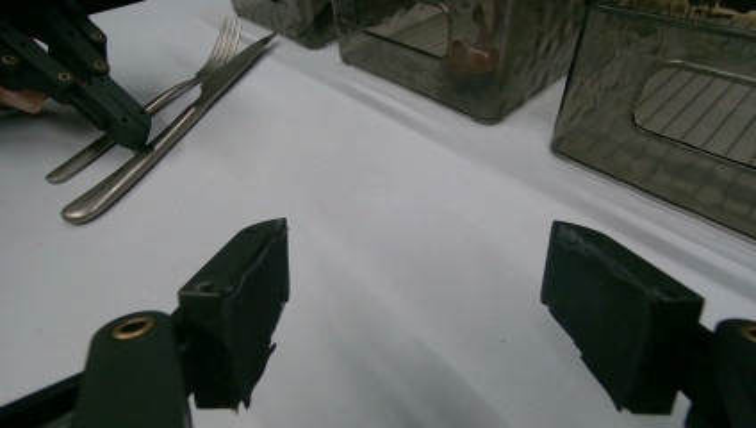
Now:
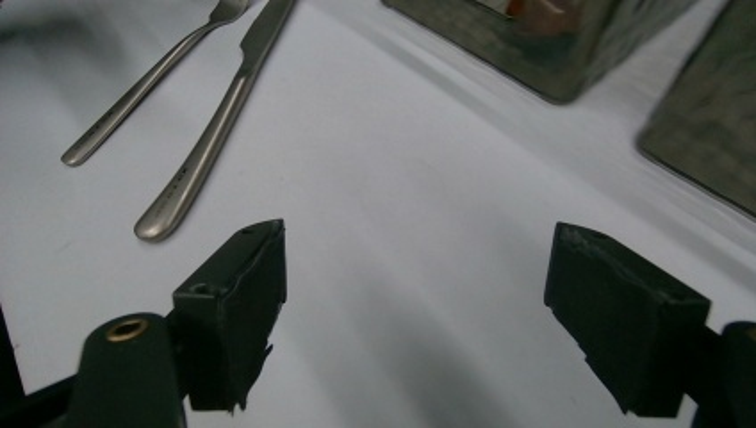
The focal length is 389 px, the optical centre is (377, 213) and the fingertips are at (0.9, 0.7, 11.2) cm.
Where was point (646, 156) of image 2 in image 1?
[560, 156]
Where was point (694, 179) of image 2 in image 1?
[600, 170]
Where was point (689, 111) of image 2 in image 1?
[582, 112]
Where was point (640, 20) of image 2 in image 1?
[543, 57]
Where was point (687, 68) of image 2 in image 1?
[570, 78]
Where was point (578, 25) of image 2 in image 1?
[497, 62]
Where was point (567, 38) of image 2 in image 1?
[490, 73]
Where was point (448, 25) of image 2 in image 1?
[396, 73]
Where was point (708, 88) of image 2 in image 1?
[589, 91]
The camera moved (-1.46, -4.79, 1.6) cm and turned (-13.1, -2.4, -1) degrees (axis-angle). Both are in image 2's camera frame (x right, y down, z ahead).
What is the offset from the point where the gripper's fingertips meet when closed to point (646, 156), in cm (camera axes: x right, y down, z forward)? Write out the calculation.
Match in image 1: (560, 156)
Lens distortion: small
Without the rotation = (560, 156) rotated by (13.1, 2.4, 1) degrees = (595, 62)
Shift in y = 62 - 156 = -94 px
Pixels from centre = 62 - 213 = -151 px
Depth = (focal length * move down - pixels from centre * move ahead) / shift = (389 * (-4.79) - (-151) * 1.6) / (-94) = (-1863.31 - (-241.6)) / (-94) = -1621.71 / (-94) = 17.3 cm
Right of the camera = (x - centre x) * depth / focal length = (646 - 377) * 17.3 / 389 = 12.0 cm
Down from the camera = (y - centre y) * depth / focal length = (156 - 213) * 17.3 / 389 = -2.5 cm
From the fingertips = (right, down, depth) - fingertips = (12.0, -2.5, 17.3) - (0.9, 0.7, 11.2) = (11.1, -3.2, 6.1) cm
Is that point where the fingertips would close? no
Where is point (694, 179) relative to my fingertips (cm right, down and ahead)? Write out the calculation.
Match in image 1: (600, 170)
Lens distortion: small
Without the rotation = (600, 170) rotated by (13.1, 2.4, 1) degrees = (637, 78)
Shift in y = 78 - 179 = -101 px
Pixels from centre = 78 - 213 = -135 px
Depth = (focal length * move down - pixels from centre * move ahead) / shift = (389 * (-4.79) - (-135) * 1.6) / (-101) = (-1863.31 - (-216)) / (-101) = -1647.31 / (-101) = 16.3 cm
Right of the camera ≈ 13.5 cm
Down from the camera ≈ -1.5 cm
From the fingertips = (right, down, depth) - fingertips = (13.5, -1.5, 16.3) - (0.9, 0.7, 11.2) = (12.6, -2.2, 5.1) cm
Is that point where the fingertips would close? no
